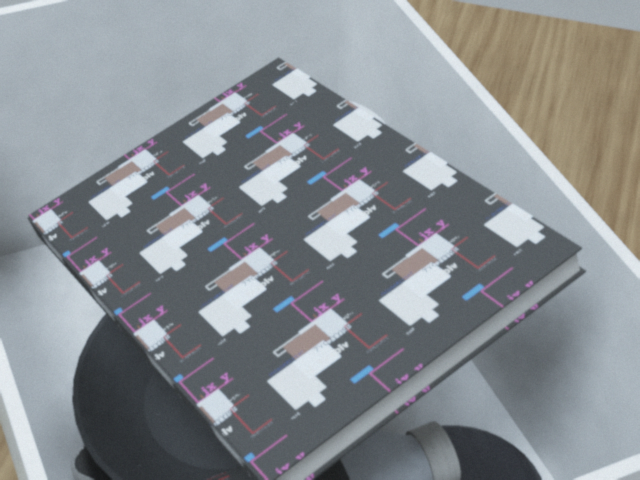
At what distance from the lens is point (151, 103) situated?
0.71 metres

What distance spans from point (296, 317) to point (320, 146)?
4.31 inches

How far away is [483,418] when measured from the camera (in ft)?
2.14

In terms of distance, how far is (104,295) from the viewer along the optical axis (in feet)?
1.73

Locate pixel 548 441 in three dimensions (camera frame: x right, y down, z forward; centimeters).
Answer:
(11.7, 10.4, 61.7)

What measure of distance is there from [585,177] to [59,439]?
1.265 ft

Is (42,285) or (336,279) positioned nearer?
(336,279)

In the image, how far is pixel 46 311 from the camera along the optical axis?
70.4 centimetres

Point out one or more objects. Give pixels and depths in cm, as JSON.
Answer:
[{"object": "book", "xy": [300, 267], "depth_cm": 50.7}]

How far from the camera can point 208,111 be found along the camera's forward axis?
24.08 inches

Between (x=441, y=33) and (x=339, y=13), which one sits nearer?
(x=339, y=13)

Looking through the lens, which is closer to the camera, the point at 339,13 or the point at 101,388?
the point at 101,388

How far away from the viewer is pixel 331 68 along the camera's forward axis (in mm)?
748

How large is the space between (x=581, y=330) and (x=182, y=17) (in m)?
0.29

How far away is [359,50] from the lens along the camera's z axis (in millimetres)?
710

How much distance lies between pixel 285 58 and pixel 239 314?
271 mm

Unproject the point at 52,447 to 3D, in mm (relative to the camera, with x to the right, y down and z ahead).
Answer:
(-141, 109, 634)

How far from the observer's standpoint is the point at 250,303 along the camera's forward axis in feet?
1.64
